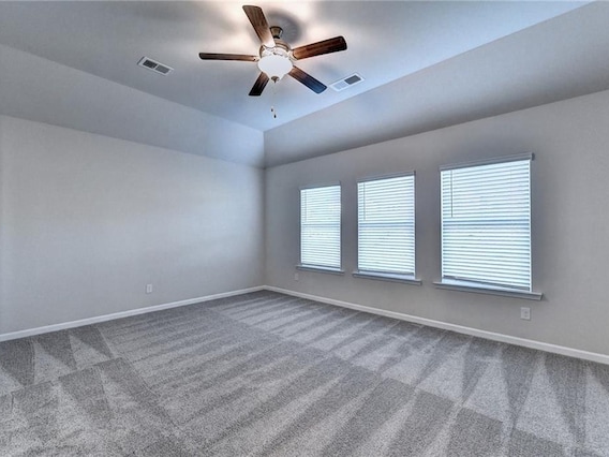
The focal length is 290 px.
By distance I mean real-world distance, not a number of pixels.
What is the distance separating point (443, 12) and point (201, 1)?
194 cm

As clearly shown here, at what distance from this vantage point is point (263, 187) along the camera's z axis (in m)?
6.32

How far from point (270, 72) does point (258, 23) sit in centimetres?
52

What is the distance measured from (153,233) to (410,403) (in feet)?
14.0

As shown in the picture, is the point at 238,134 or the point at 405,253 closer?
the point at 405,253

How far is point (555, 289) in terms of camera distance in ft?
10.2

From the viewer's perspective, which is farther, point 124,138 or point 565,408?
point 124,138

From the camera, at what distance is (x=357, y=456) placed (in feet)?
5.51

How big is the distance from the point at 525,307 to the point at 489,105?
7.52ft

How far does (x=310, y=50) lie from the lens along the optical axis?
2.34 meters

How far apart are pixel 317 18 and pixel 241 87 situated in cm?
145

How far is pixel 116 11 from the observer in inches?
91.3

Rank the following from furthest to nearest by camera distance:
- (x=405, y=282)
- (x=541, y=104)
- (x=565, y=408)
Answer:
(x=405, y=282), (x=541, y=104), (x=565, y=408)

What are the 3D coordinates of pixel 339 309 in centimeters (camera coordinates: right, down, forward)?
(56, 133, 474)

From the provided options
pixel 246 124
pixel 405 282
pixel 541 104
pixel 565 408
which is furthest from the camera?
pixel 246 124

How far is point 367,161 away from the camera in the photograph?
462 centimetres

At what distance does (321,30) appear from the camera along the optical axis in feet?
8.46

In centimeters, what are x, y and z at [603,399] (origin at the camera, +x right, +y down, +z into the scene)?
(228, 131, 227)

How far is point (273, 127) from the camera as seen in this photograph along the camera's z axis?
5.10 metres

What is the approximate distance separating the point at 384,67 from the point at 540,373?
3354mm

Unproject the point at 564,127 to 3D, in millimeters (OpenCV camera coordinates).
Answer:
(2688, -1049, 3064)

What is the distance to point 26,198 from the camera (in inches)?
139

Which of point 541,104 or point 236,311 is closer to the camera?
point 541,104
